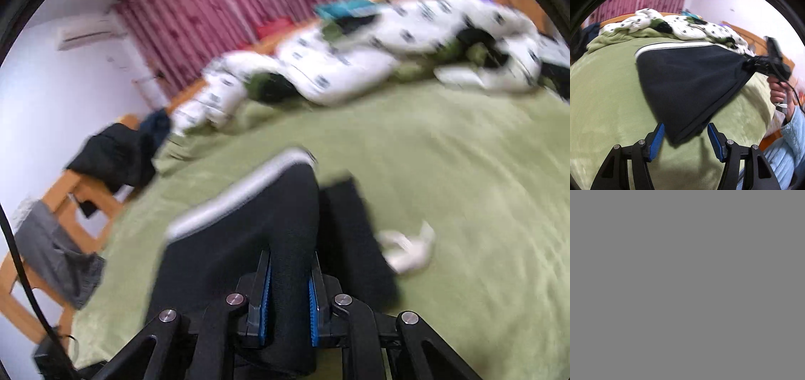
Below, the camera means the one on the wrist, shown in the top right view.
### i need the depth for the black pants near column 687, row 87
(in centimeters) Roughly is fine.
The depth is 15 cm.

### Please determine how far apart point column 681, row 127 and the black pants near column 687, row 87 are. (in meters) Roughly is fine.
Around 0.07 m.

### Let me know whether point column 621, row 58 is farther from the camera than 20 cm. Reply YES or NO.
YES

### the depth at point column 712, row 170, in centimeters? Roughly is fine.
The depth is 10 cm.

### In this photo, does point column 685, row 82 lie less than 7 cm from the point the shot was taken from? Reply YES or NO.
NO

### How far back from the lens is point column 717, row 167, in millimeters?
Estimated at 105 mm.

